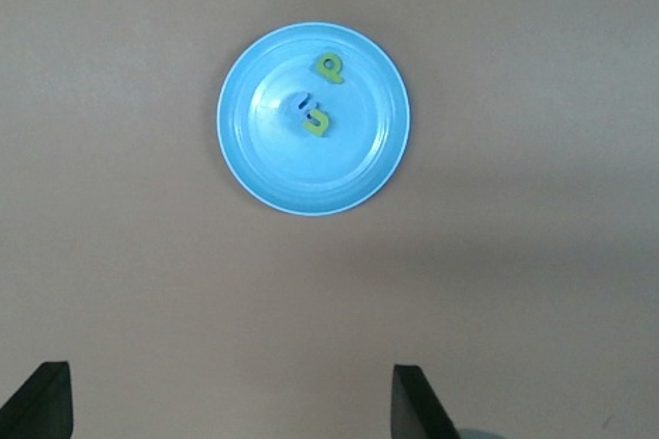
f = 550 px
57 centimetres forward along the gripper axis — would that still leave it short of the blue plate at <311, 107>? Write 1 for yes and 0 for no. 0
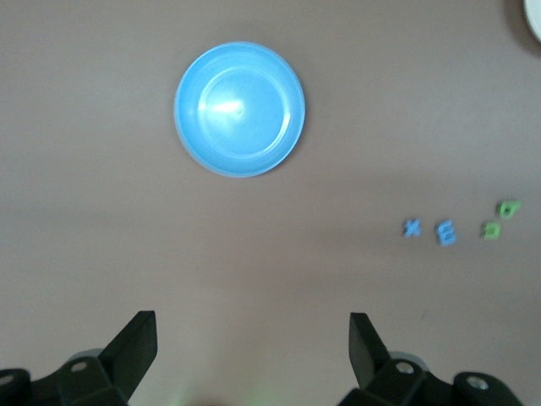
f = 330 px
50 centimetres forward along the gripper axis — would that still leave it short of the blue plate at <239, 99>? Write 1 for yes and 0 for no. 0
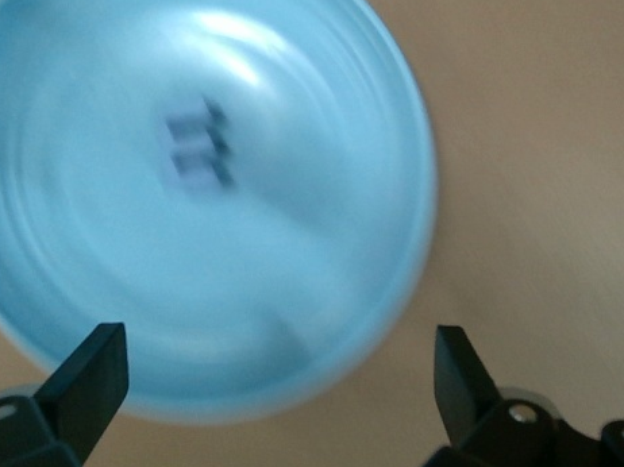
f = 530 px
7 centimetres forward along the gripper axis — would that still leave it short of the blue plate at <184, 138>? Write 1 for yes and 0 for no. 0
